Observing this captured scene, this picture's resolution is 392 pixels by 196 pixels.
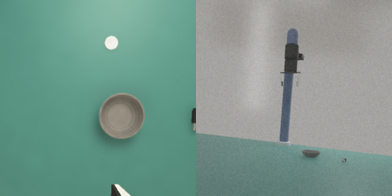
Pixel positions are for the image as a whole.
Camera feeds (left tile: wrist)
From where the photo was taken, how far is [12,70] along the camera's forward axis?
17.55 inches

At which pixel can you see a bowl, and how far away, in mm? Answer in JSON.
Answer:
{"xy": [121, 115], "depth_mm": 466}

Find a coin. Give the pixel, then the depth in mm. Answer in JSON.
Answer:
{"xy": [111, 42], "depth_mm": 474}

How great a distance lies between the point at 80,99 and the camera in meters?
0.461

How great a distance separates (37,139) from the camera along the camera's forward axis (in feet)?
1.456

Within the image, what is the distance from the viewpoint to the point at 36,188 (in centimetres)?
43.7

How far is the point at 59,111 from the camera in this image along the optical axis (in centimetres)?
45.3

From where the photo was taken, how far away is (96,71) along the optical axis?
46.8 cm

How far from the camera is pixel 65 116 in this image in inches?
17.89
